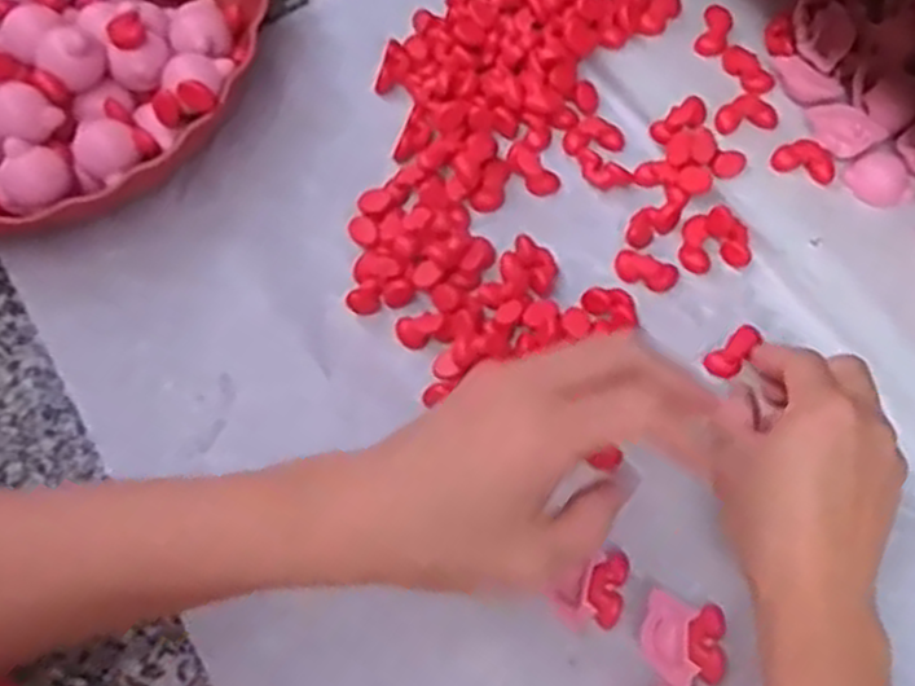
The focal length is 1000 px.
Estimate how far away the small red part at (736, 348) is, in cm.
47.1
